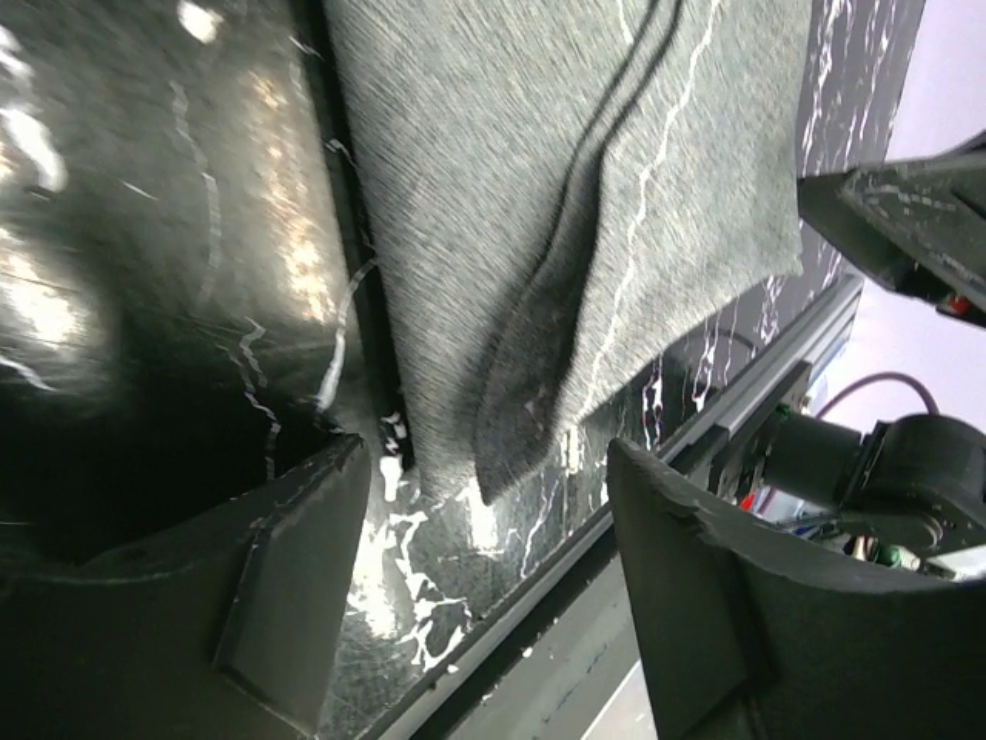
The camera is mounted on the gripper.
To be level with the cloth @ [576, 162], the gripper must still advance 8 centimeters.
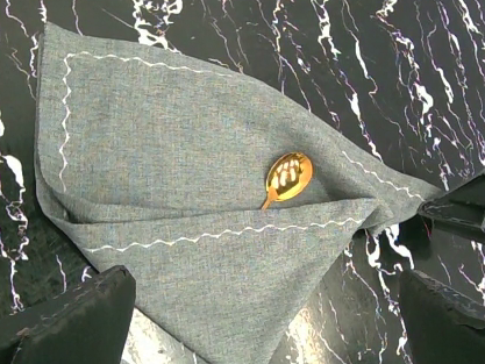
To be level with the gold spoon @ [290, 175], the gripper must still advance 25 centimeters.
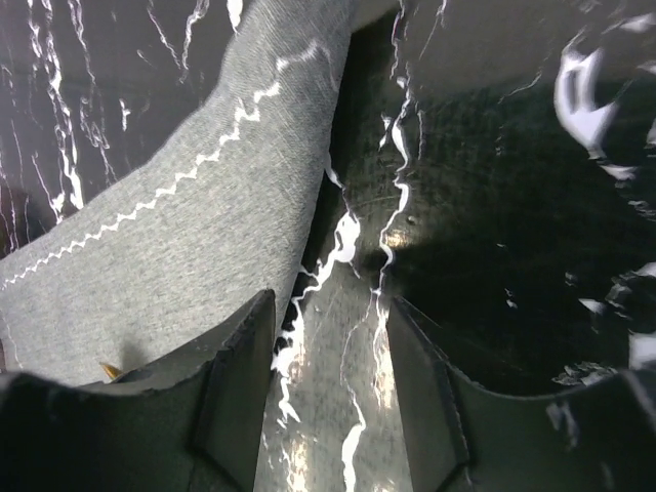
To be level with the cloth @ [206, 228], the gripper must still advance 6 centimeters.
